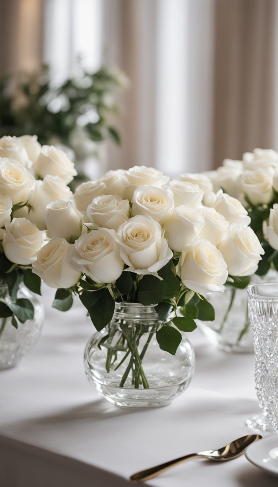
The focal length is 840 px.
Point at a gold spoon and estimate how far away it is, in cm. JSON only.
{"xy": [209, 454], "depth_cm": 90.5}
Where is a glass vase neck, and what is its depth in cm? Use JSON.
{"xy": [135, 311], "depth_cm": 101.2}
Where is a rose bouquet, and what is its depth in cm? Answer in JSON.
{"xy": [144, 256], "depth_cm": 93.3}
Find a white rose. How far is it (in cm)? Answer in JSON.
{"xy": [143, 245], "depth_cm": 92.5}
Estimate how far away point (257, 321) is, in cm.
96.4
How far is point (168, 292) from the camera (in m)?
0.966
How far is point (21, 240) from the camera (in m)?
1.013
